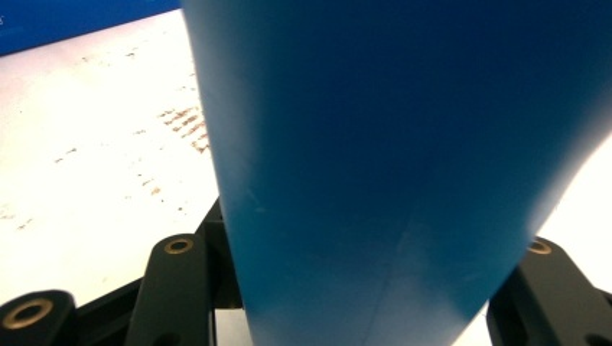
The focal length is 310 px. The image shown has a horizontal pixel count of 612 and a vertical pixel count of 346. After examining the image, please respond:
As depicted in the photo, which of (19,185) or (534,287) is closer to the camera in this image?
(534,287)

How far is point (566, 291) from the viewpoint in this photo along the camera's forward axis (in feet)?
0.20

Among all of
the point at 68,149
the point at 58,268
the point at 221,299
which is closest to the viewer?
the point at 221,299

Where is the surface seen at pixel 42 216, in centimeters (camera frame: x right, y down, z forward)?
(-14.9, 2.5, 17.6)

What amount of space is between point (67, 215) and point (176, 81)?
5.94 inches

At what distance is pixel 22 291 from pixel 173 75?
20.4 cm

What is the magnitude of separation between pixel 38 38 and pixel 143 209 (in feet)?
0.89

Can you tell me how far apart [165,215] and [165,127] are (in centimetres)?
8.5

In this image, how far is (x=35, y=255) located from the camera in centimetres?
16.0

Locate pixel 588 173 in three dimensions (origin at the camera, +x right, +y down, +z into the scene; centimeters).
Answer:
(19.9, 0.1, 21.9)

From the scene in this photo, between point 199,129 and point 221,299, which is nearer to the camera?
point 221,299

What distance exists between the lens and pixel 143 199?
188 mm

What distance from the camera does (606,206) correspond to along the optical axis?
7.79 inches

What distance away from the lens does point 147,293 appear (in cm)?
6.1

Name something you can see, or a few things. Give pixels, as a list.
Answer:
- blue bottle (390, 144)

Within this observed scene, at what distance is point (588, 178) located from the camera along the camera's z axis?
8.48 inches

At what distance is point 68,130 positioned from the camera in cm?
22.9

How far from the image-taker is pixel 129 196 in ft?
0.62
